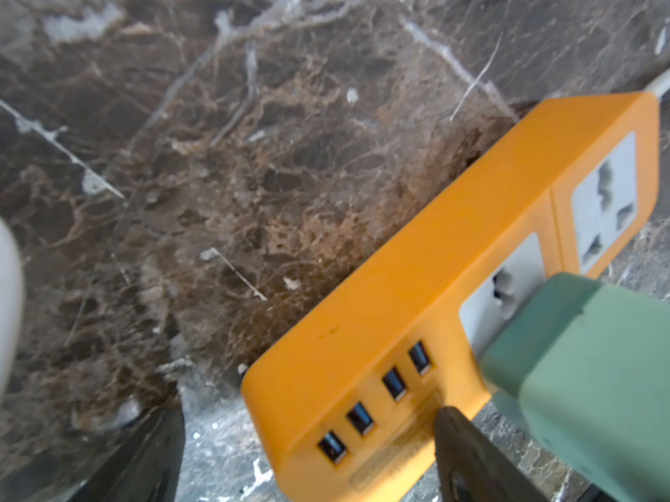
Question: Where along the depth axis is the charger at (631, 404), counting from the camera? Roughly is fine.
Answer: Around 67 mm.

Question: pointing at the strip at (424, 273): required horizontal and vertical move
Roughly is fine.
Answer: Right 34 mm, then up 38 mm.

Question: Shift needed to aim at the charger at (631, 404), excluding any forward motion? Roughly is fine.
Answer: Right 67 mm, then up 30 mm.

